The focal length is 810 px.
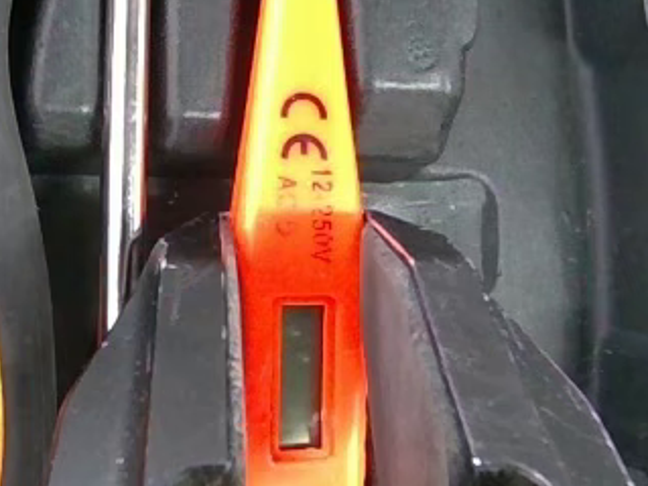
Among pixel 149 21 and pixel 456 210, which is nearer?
pixel 149 21

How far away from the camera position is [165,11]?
0.094 metres

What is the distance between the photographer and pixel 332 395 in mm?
96

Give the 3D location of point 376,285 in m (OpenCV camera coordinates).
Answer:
(0.006, 0.005, 0.089)

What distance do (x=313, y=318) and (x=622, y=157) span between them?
64 millimetres

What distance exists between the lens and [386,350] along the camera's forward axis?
0.278 feet

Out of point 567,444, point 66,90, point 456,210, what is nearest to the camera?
point 567,444

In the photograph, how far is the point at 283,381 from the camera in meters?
0.094

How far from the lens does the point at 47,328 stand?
0.280 feet

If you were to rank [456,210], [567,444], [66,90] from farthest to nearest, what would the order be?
[456,210] → [66,90] → [567,444]

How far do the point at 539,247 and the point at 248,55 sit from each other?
0.193 ft

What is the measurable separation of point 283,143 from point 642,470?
0.078 metres

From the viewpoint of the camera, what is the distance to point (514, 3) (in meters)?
0.130

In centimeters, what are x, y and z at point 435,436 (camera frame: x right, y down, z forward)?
(0.9, 1.5, 6.7)

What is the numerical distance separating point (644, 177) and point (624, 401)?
0.113ft

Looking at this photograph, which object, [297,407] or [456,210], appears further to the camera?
[456,210]

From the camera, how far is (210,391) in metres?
0.065

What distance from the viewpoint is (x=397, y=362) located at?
0.080 metres

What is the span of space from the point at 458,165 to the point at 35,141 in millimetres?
65

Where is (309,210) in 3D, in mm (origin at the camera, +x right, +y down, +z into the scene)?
(-2, -4, 95)

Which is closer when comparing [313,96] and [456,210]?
[313,96]

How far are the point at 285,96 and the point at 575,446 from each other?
5.0cm

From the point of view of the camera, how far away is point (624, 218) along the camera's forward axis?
5.20 inches
